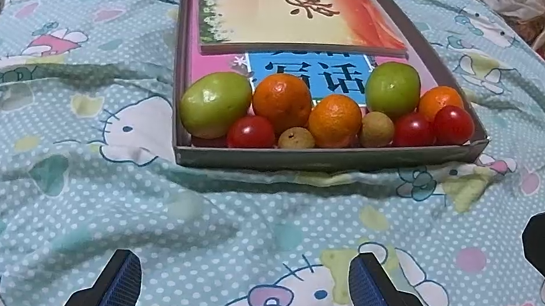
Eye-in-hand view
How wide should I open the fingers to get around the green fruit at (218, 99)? approx. 1.9 inches
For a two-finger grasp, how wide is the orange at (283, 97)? approx. 1.5 inches
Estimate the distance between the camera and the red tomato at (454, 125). approx. 8.4 inches
